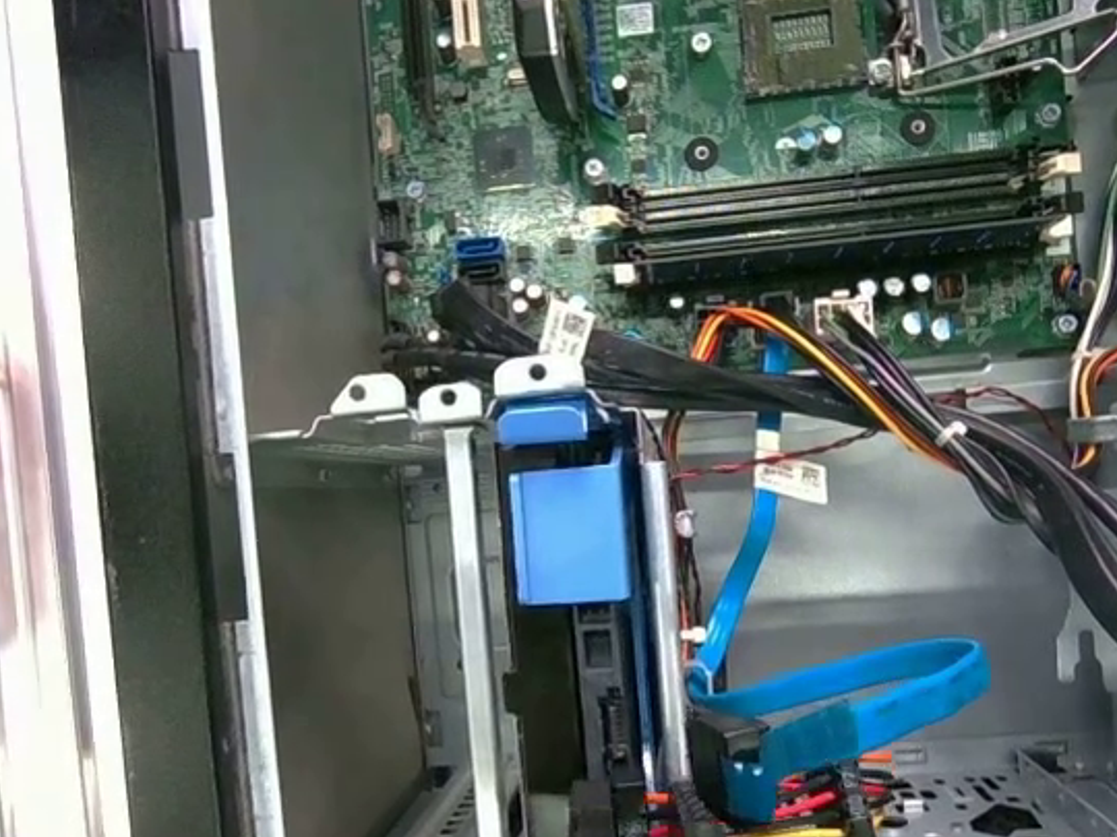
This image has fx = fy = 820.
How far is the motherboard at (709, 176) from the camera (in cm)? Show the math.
True span ≈ 24.3 cm
Endpoints: (375, 176), (1074, 176)
Span in the image = 1074 - 375 = 699 px
Distance = focal length × true span / span in the image = 820 × 24.3 / 699 = 28.5 cm
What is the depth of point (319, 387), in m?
0.233
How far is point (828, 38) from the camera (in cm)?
28.7
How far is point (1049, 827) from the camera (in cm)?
24.7
